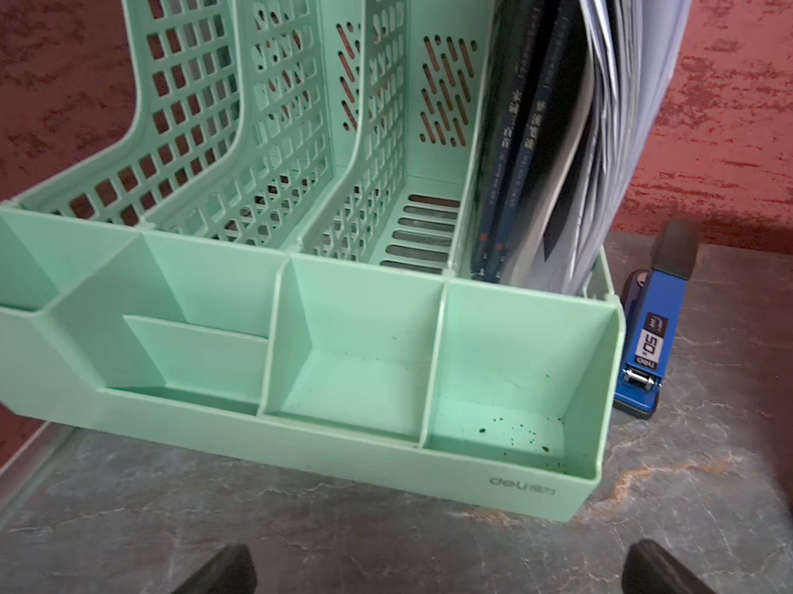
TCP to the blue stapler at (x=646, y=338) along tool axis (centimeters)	16
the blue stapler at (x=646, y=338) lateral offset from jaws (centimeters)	right by 13
